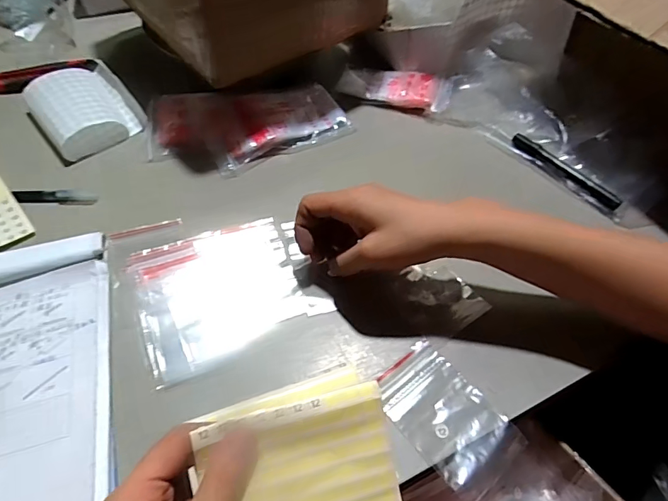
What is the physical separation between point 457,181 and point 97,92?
46.4 cm

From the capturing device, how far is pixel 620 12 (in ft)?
1.415

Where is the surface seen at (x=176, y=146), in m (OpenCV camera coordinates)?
(-0.179, -0.118, 0.507)

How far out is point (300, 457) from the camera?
29.1 centimetres

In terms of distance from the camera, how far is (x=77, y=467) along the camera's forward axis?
310 millimetres

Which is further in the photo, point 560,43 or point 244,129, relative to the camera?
point 560,43

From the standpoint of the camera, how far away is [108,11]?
67.1cm

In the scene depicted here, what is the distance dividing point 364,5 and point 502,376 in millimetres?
424

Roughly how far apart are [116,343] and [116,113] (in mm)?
292

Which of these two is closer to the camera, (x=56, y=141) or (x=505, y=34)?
(x=56, y=141)

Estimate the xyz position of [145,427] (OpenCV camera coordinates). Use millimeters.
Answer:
(-142, 134, 338)

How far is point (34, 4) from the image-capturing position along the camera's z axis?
2.129 feet

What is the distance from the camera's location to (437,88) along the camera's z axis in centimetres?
55.2

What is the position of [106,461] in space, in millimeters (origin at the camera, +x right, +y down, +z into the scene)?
(-162, 150, 317)

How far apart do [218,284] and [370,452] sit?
19.8 centimetres

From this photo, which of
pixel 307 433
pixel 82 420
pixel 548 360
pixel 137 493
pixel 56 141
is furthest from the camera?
pixel 56 141

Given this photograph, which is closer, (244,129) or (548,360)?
(548,360)

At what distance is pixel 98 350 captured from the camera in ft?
1.192

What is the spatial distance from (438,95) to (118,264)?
1.339 ft

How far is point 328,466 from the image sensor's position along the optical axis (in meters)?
0.294

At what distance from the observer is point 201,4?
40.0cm

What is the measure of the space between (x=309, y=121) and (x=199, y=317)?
27.0 centimetres

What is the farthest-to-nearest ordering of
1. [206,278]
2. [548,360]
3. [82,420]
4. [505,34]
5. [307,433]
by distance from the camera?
[505,34]
[206,278]
[548,360]
[82,420]
[307,433]
